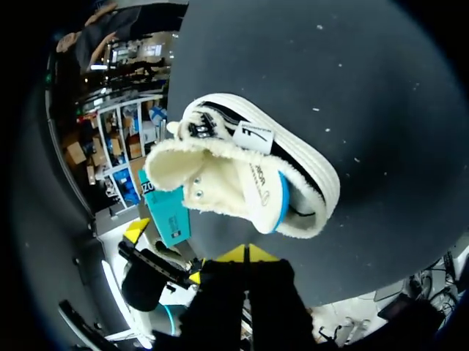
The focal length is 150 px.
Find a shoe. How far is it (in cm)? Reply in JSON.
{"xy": [286, 190], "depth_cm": 11.2}
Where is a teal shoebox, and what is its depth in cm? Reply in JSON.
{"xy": [170, 215], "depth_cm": 52.6}
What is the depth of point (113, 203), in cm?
294.3
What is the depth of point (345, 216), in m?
0.14
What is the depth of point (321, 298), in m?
0.19
